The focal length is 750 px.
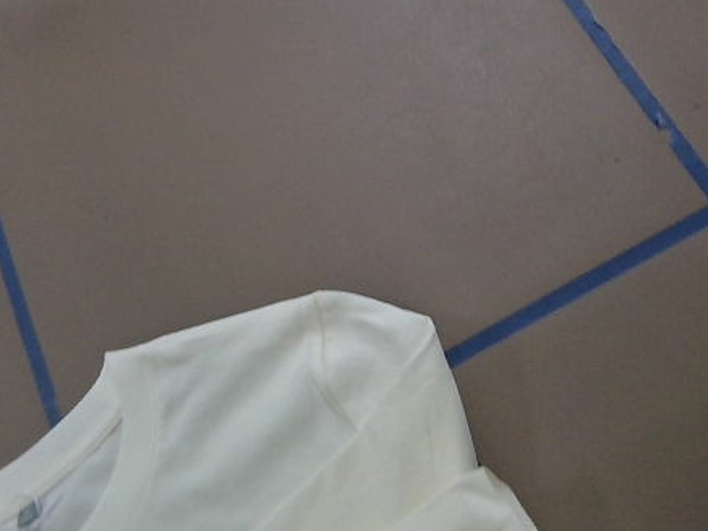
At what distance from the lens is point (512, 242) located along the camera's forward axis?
0.421 m

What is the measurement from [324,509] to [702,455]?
194mm

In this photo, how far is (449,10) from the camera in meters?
0.469

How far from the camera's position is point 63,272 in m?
0.488

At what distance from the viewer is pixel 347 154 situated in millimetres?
460

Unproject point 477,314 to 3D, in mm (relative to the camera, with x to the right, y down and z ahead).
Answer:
(68, 27, 415)

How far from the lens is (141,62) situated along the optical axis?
0.517m

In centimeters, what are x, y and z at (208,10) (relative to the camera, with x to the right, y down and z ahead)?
(-10.1, -17.7, 51.5)

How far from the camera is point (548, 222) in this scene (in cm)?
41.8

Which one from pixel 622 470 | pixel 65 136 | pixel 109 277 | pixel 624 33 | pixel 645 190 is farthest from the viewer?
pixel 65 136

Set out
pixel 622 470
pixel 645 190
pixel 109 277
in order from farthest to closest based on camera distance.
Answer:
pixel 109 277, pixel 645 190, pixel 622 470

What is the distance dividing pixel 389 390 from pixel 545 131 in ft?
0.573

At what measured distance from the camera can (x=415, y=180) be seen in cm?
44.5

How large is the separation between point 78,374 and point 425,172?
0.244 meters

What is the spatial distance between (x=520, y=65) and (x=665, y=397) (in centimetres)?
20.8

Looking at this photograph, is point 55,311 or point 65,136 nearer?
point 55,311

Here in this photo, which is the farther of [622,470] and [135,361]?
[135,361]

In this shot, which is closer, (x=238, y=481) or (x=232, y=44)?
(x=238, y=481)

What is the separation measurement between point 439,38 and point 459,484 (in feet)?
0.878

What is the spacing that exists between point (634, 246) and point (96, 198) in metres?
0.337

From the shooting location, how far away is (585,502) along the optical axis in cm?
37.6

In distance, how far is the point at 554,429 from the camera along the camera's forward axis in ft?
1.276

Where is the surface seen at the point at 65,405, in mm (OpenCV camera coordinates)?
(-173, 84, 463)
